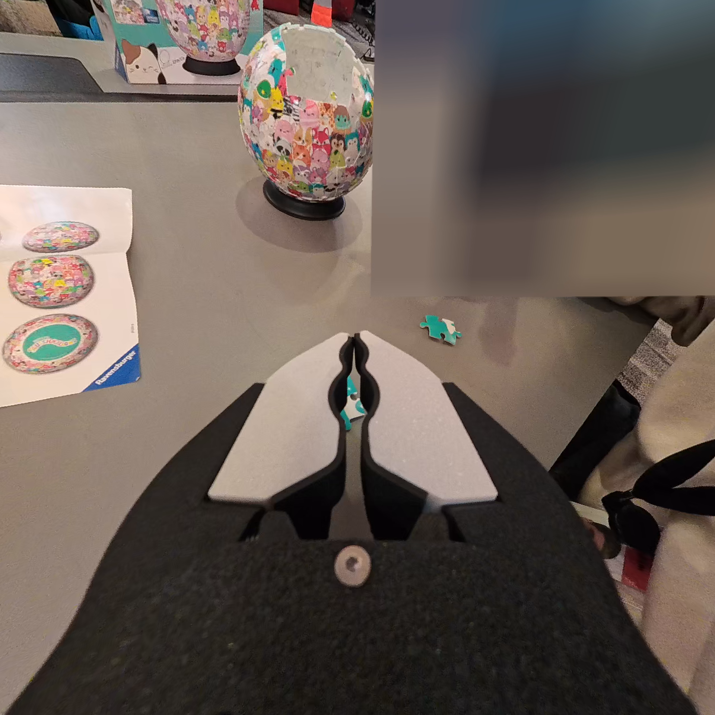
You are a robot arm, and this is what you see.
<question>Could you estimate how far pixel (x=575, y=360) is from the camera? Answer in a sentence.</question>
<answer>The estimated depth of pixel (x=575, y=360) from the camera is 0.300 m.</answer>
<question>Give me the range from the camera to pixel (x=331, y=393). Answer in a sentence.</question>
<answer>Pixel (x=331, y=393) sits 0.091 m from the camera.</answer>
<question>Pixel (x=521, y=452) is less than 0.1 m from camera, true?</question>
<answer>Yep.</answer>
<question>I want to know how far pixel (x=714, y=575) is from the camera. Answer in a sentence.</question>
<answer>Relative to the camera, pixel (x=714, y=575) sits at a depth of 0.160 m.</answer>
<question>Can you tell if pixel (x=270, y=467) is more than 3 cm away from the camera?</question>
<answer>Yep.</answer>
